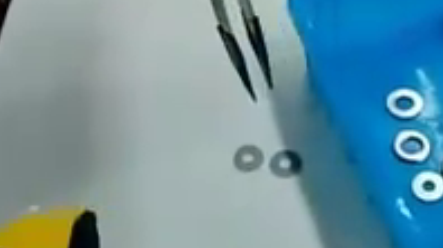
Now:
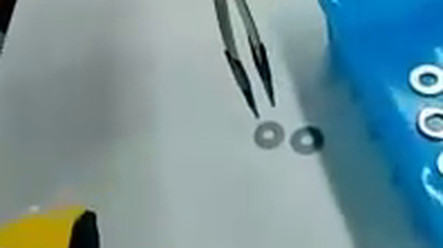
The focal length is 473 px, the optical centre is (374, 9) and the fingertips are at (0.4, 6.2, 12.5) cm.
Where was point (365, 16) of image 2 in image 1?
[342, 42]
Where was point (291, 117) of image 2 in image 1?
[271, 141]
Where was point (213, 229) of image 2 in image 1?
out of view
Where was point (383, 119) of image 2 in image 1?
[359, 143]
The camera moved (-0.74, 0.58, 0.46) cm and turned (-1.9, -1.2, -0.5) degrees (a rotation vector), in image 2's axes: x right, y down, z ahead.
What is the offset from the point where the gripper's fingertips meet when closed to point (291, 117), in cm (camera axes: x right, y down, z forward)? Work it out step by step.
Match in image 1: (271, 141)
Lens distortion: too large to triangulate
Estimated depth ~ 24.0 cm
Right of the camera = (x - centre x) * depth / focal length = (291 - 374) * 24.0 / 473 = -4.2 cm
Down from the camera = (y - centre y) * depth / focal length = (117 - 9) * 24.0 / 473 = 5.5 cm
From the fingertips = (right, down, depth) - fingertips = (-4.2, 5.5, 24.0) - (0.4, 6.2, 12.5) = (-4.6, -0.7, 11.5) cm
Between the fingers? no
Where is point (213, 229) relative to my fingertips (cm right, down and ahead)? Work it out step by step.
Match in image 1: out of view, so can't triangulate
Estimated depth ~ 19.0 cm
Right of the camera ~ -7.3 cm
Down from the camera ~ 10.0 cm
From the fingertips = (right, down, depth) - fingertips = (-7.3, 10.0, 19.0) - (0.4, 6.2, 12.5) = (-7.7, 3.8, 6.5) cm
Between the fingers? no
